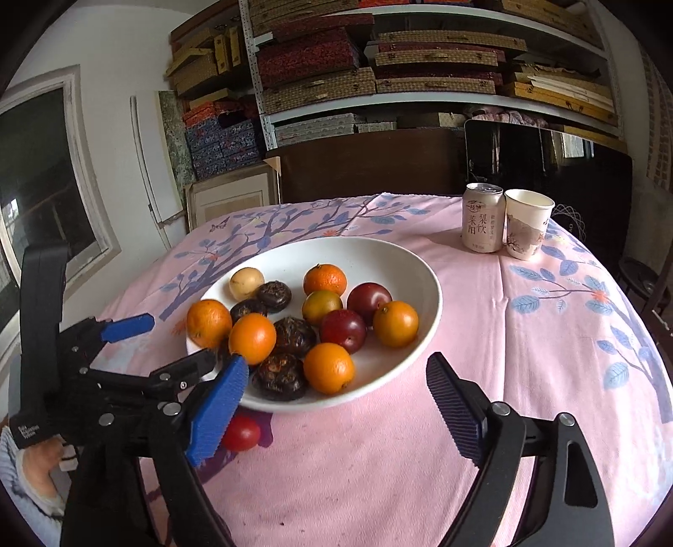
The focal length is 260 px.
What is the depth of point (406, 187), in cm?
105.3
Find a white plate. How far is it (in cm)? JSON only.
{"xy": [365, 259], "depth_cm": 32.8}
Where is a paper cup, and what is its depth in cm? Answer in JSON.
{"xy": [529, 209], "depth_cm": 24.3}
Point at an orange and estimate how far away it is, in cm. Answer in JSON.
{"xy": [253, 333], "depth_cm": 18.3}
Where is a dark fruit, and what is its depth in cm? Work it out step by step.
Location: (342, 327)
Edge pixels: (322, 320), (365, 337)
Span in the image = sqrt((365 - 322)^2 + (337 - 320)^2) = 46 px
Actual span: about 3.7 cm
Depth = focal length * actual span / span in the image = 260 * 3.7 / 46 = 20.9 cm
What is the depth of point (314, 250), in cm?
35.1
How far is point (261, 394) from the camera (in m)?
0.177
